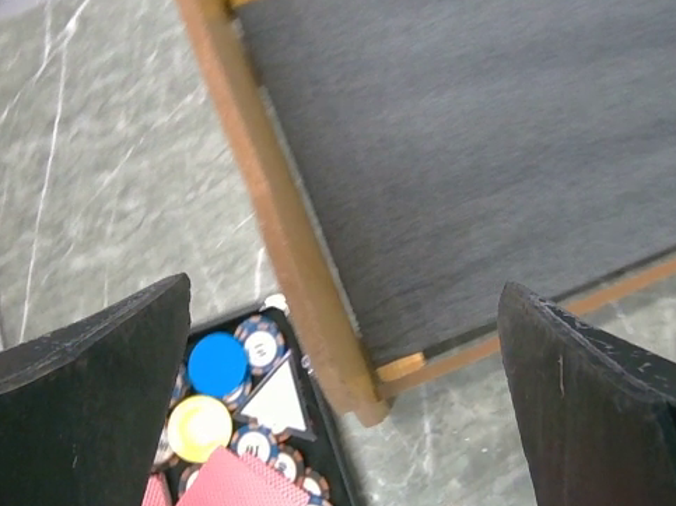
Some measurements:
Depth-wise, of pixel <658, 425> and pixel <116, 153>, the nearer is pixel <658, 425>.
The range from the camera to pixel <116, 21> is 574 millimetres.
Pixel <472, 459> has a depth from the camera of 435 millimetres.
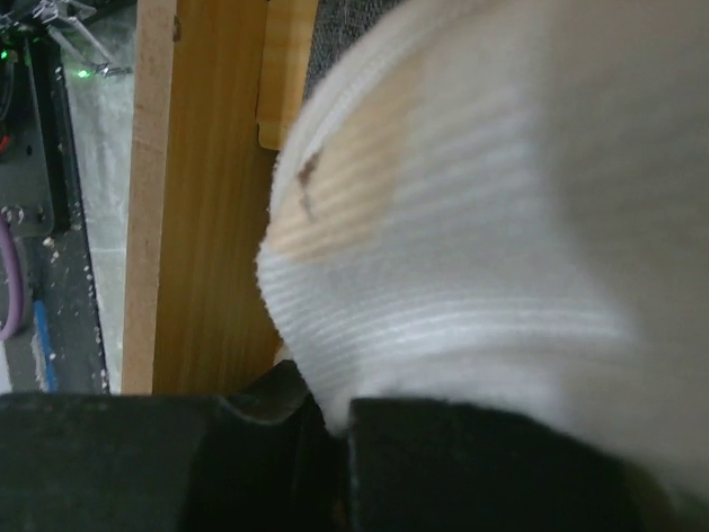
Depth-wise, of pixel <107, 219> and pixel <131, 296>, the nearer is pixel <131, 296>.
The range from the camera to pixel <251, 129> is 82 millimetres.
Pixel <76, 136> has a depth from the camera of 255 millimetres.
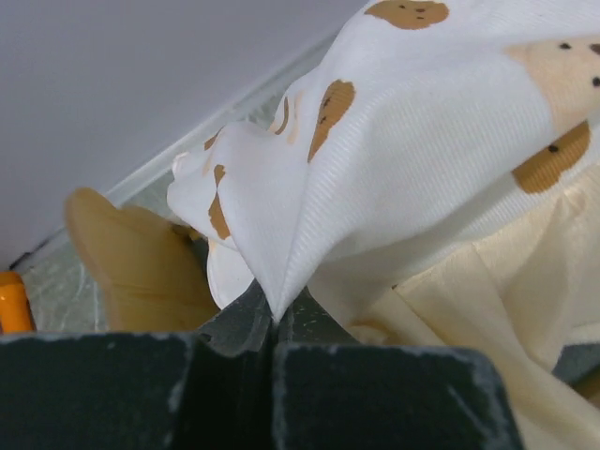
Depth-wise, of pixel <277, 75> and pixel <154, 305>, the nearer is pixel <154, 305>.
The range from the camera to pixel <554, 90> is 106 millimetres.
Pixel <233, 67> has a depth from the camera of 524 millimetres.
